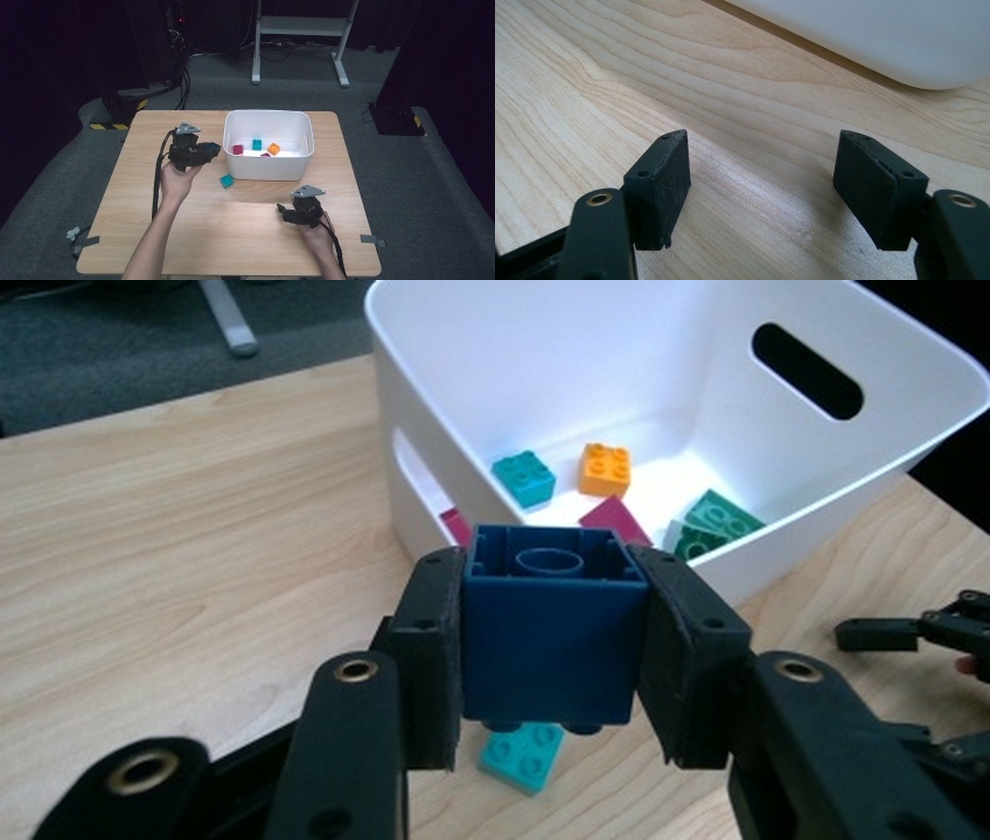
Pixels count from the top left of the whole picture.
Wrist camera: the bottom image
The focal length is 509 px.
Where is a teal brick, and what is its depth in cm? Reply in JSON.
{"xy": [523, 478], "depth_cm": 32.6}
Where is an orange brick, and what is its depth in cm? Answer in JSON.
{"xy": [605, 467], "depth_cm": 34.7}
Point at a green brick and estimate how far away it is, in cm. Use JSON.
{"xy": [713, 521], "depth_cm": 34.1}
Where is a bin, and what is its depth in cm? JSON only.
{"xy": [402, 369], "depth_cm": 18.0}
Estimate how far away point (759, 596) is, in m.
0.33
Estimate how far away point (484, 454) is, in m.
0.34
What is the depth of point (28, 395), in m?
1.19
